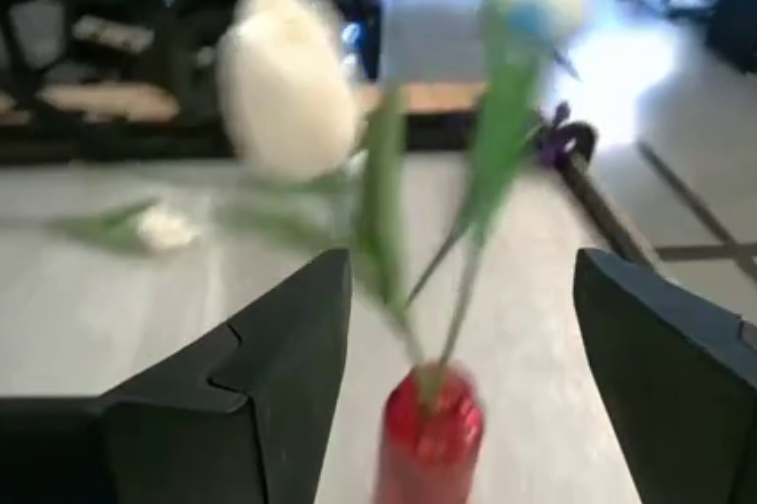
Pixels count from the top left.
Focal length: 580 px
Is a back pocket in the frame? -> No.
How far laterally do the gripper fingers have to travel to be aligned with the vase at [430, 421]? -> Left 0.7 cm.
